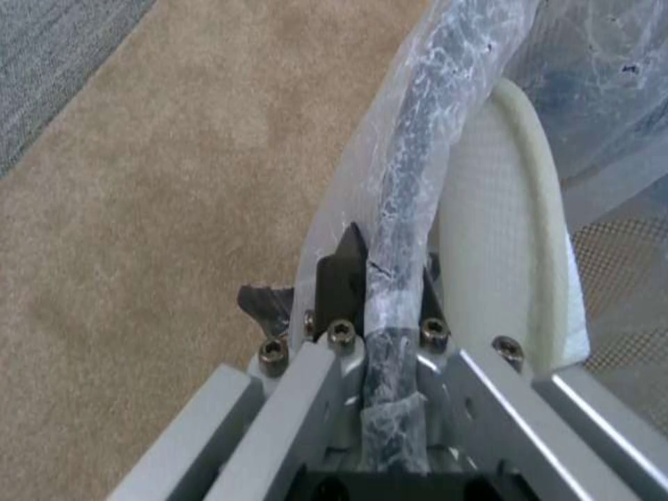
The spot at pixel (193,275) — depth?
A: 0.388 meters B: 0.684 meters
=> A
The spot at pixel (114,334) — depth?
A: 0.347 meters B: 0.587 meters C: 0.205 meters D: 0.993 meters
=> A
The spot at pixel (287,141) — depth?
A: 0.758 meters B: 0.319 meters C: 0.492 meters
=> C
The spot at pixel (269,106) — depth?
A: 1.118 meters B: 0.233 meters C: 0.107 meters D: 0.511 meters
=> D
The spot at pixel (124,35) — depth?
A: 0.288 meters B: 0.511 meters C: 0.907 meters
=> B
